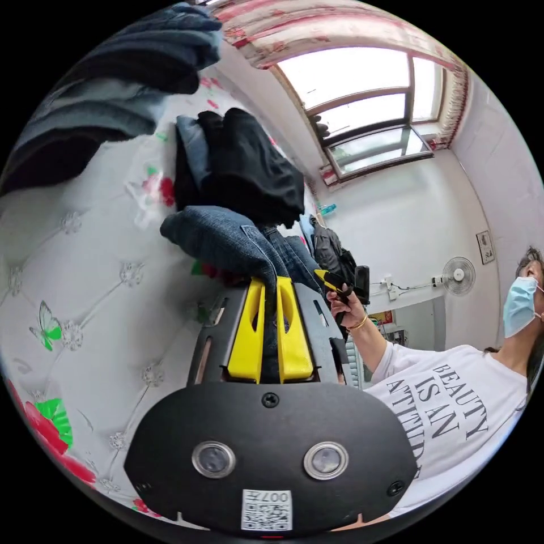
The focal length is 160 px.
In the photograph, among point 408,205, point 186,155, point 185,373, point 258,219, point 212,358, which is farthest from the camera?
point 408,205

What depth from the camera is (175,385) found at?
0.572 ft

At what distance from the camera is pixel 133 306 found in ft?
0.539

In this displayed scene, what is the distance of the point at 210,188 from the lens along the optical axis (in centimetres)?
26.2

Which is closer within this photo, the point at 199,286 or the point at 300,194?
the point at 199,286

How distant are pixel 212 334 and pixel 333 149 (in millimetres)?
2831

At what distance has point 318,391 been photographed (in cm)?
4.8

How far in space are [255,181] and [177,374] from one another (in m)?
0.366

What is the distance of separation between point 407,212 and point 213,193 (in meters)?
2.266

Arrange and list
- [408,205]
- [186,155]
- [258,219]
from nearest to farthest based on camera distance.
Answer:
1. [186,155]
2. [258,219]
3. [408,205]

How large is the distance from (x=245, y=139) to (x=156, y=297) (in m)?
0.347

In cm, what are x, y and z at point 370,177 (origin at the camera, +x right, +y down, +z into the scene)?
(131.7, -134.8, 170.6)

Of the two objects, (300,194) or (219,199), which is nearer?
(219,199)

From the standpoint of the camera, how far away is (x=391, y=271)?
1.685 metres

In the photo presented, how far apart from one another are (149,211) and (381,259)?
2.209 meters

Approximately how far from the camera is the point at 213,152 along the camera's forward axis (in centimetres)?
24.9

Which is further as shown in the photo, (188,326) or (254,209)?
(254,209)

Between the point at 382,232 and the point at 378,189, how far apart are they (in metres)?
0.595

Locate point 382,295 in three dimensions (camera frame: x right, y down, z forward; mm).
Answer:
(1370, 256, 1756)

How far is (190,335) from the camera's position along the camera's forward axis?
23.0 cm

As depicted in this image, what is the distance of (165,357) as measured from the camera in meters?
0.180

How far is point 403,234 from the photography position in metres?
1.568

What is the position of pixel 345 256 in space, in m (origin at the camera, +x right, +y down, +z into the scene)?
(0.466, -0.122, 0.990)
